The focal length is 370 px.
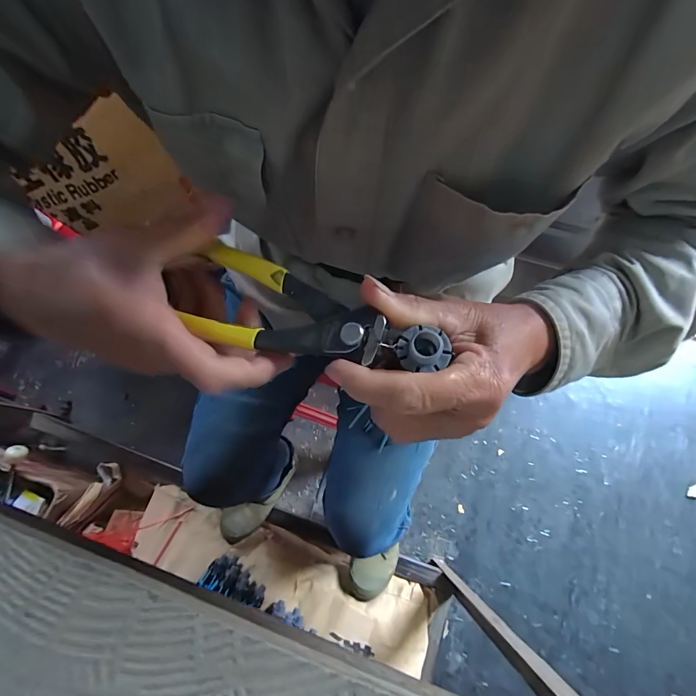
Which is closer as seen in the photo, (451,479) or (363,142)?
(363,142)

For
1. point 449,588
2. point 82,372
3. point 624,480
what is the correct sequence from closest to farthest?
point 449,588 → point 624,480 → point 82,372

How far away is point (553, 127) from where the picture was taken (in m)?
0.177

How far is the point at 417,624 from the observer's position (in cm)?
73.2

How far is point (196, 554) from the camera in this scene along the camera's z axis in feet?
2.479

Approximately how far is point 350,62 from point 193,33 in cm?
7.5

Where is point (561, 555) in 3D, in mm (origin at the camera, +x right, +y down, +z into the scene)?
(508, 494, 881)

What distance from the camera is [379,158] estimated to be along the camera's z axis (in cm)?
18.5

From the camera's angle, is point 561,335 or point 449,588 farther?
point 449,588

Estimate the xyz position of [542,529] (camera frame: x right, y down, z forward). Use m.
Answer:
(0.471, 0.439, 0.896)

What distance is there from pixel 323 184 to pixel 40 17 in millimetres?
158

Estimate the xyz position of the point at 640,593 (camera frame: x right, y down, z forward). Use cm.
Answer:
(66.5, 55.7, 84.1)

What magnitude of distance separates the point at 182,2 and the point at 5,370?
4.093 feet

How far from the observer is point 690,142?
185 mm

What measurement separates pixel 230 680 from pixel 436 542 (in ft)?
2.578

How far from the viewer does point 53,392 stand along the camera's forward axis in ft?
3.345

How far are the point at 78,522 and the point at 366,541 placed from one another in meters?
0.689

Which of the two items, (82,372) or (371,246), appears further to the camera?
(82,372)

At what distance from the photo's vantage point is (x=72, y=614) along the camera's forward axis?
0.763 feet

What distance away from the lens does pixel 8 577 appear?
0.784 ft

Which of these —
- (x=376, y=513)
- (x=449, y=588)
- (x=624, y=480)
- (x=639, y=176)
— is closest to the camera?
(x=639, y=176)

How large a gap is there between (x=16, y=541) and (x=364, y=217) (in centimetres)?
31.5

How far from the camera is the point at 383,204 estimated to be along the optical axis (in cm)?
21.2
